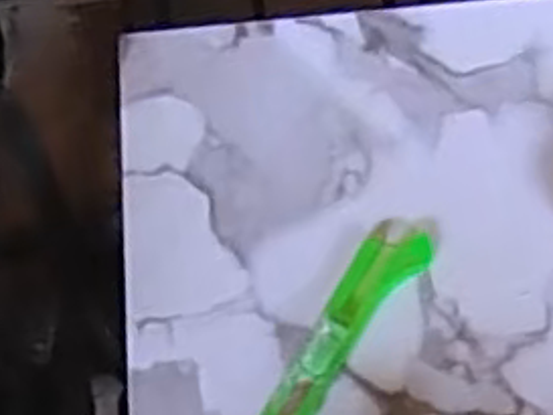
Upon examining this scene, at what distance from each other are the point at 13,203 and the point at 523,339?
29.6 centimetres

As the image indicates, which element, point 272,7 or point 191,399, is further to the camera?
point 272,7

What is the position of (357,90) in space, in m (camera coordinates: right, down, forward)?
(0.047, -0.067, 0.667)

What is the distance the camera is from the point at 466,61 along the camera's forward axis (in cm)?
66.4

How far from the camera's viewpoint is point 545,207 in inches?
24.84

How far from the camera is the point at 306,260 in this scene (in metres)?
0.637

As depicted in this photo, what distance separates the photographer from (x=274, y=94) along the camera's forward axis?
26.50 inches

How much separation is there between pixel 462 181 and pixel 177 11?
579 millimetres

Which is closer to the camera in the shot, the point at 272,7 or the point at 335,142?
the point at 335,142

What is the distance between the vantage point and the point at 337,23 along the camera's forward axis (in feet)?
2.243

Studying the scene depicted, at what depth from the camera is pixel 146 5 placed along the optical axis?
115.6 centimetres

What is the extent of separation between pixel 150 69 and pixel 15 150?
9.0cm

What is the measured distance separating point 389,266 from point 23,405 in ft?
0.733

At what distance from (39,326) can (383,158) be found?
0.741ft

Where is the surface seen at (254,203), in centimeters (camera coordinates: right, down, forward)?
(-1.2, -0.2, 65.1)

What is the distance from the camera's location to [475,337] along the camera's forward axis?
0.607 meters

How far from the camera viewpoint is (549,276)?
2.022 ft

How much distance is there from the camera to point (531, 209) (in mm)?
632

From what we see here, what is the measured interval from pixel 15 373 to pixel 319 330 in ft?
0.580

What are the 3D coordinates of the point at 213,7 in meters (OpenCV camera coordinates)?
(-0.060, -0.194, 1.149)
